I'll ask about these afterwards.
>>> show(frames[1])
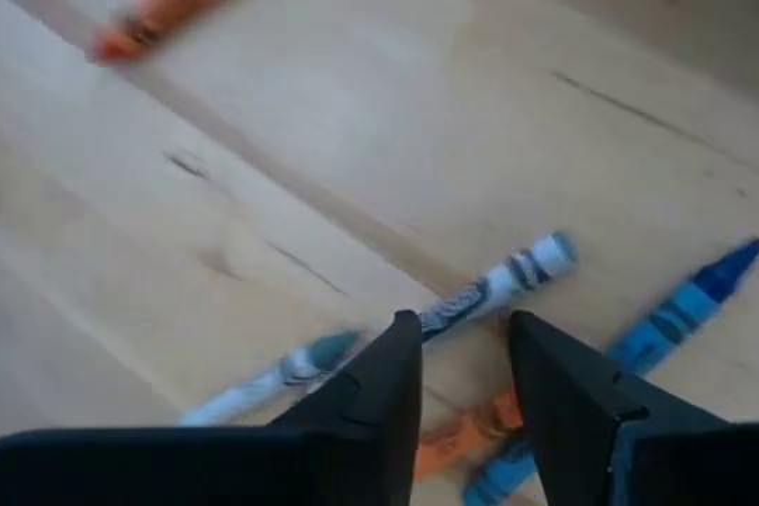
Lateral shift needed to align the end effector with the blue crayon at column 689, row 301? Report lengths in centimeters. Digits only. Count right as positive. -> 4.3
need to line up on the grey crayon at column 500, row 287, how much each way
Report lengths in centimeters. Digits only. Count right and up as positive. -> 0.6, 1.1
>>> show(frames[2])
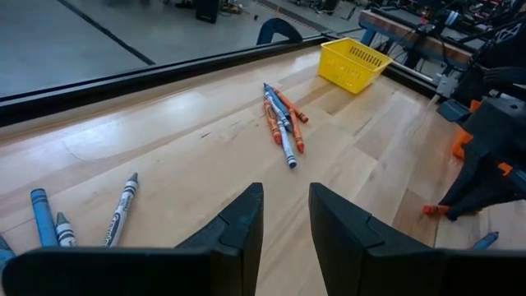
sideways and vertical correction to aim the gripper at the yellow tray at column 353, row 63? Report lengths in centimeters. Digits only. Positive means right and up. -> 14.7, 3.9
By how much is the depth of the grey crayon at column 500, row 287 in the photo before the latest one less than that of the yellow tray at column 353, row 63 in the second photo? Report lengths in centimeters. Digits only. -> 36.7
